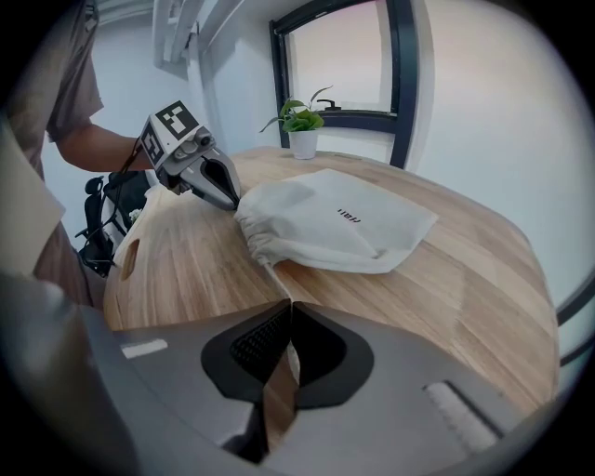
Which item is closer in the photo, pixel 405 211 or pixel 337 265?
pixel 337 265

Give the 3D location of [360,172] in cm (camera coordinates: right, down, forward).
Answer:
(17.2, -17.1, 33.5)

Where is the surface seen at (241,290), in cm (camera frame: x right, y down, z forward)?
(-5.1, 5.1, 12.3)

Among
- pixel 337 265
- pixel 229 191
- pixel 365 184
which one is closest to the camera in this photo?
pixel 337 265

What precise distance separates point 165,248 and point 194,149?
162 mm

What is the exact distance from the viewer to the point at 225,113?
98.4 cm

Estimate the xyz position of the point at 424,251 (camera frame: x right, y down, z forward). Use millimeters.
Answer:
(156, 18, 134)

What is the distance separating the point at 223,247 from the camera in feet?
0.548

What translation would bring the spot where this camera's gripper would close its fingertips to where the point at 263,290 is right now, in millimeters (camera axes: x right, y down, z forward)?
(-22, -4, 16)

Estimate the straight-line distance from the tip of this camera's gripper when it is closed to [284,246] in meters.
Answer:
0.060

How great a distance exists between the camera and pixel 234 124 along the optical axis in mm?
973

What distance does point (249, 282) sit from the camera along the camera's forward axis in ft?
0.425

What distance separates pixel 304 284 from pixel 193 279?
4.80 inches

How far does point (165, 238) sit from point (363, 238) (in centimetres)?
30.6

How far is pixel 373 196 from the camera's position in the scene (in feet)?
0.710

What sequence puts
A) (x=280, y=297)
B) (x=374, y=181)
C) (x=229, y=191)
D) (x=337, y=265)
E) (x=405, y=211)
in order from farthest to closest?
(x=374, y=181) > (x=229, y=191) > (x=405, y=211) > (x=337, y=265) > (x=280, y=297)

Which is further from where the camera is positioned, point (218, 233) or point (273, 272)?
point (218, 233)

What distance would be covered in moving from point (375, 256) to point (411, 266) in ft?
0.137

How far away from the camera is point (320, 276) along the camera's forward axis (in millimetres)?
129

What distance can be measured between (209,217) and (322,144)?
947 mm

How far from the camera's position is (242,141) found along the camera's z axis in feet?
3.399

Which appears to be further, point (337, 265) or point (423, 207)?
point (423, 207)

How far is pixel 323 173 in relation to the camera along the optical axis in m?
0.309

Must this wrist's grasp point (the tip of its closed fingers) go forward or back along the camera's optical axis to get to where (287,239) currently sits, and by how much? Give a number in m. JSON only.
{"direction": "forward", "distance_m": 0.046}

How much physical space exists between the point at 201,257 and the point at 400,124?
0.854 m

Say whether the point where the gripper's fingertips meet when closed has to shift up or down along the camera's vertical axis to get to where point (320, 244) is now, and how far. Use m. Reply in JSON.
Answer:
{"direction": "up", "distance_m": 0.045}

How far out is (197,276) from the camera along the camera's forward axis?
13.6cm
